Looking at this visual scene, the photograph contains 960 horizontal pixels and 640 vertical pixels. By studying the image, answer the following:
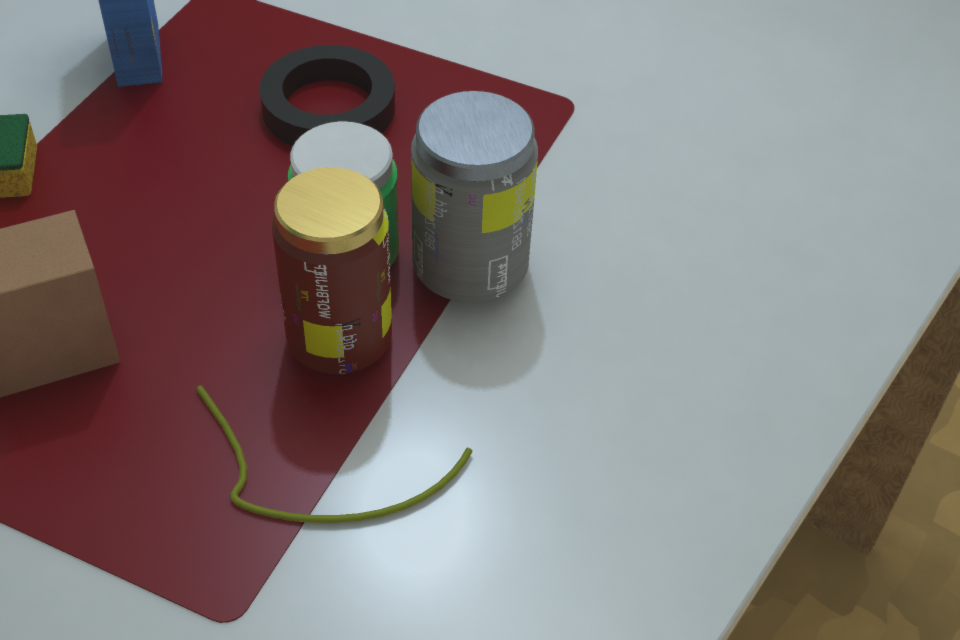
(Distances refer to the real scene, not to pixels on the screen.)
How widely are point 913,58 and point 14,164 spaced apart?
79.2cm

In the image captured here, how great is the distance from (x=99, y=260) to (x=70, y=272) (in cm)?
14.5

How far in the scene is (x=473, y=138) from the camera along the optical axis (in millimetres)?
881

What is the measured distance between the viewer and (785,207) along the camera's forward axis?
3.439ft

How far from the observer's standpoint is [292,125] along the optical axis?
1059mm

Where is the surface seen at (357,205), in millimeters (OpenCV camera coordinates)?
(-79, -74, 835)

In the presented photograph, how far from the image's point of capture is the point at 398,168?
3.486 feet

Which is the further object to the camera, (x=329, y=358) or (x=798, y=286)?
(x=798, y=286)

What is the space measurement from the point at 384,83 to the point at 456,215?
0.25 metres

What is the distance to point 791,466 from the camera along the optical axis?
0.88 metres

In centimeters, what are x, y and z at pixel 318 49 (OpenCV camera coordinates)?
(-14.1, -23.6, 112.6)

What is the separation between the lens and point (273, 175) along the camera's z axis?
1.05m

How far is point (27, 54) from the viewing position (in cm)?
115.0

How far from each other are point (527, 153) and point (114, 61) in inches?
16.62

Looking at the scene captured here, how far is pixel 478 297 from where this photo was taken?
95.5cm

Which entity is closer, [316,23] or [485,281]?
[485,281]

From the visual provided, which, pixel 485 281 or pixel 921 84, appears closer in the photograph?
pixel 485 281
